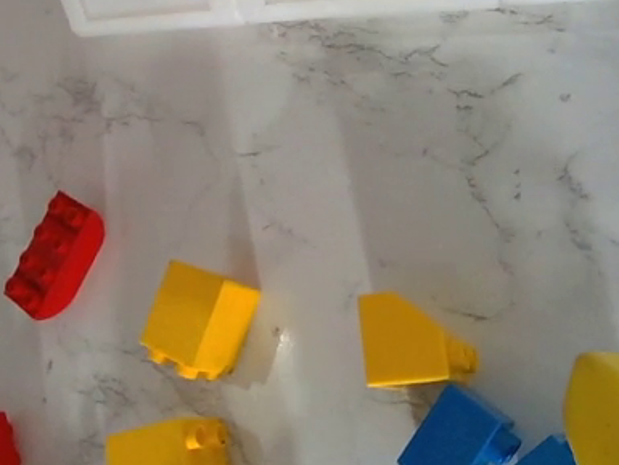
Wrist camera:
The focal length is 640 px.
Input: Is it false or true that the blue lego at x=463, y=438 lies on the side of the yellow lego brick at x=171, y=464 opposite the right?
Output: false
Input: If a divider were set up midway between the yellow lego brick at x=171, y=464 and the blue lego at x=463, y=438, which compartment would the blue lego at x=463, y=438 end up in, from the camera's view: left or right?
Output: right
